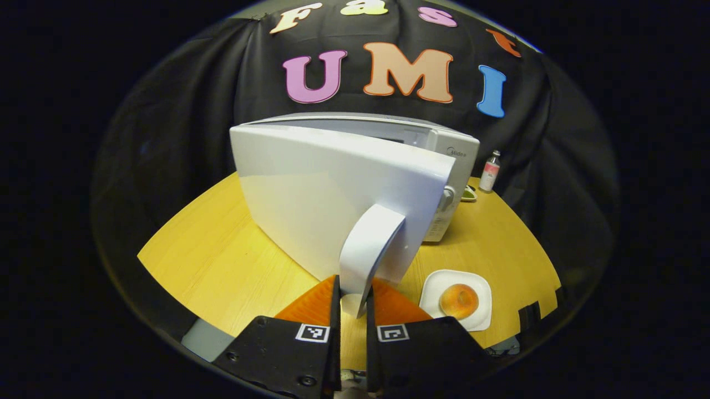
Operator: Which one is deeper in the image, point (385, 312) or point (237, 298)?
Robot: point (237, 298)
Operator: At what distance from the camera does point (353, 146) appear?
Robot: 93 millimetres
Operator: Need depth of point (222, 301) from the camera.
Robot: 186 millimetres
Operator: What's the camera's distance to point (472, 104)?
Robot: 462 millimetres
Operator: Point (219, 281) — depth?
Robot: 219 millimetres
